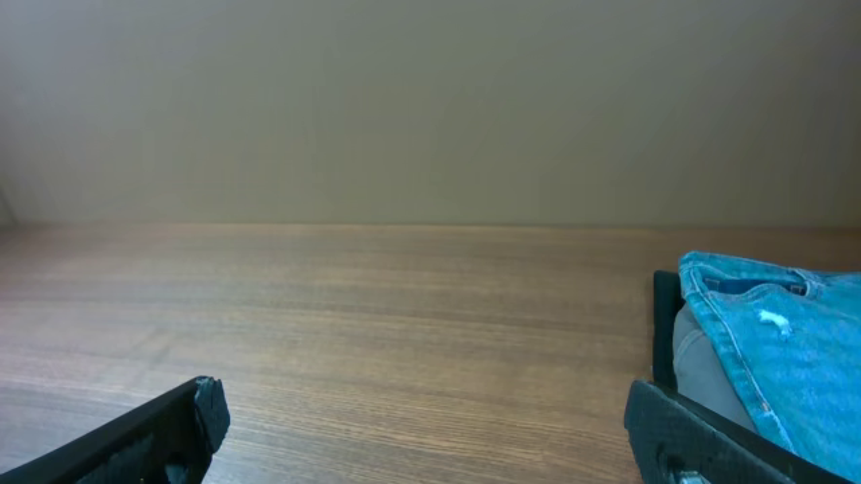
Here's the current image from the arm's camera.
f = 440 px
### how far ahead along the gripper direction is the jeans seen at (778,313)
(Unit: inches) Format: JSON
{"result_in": 8.3}

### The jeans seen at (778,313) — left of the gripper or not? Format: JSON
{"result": false}

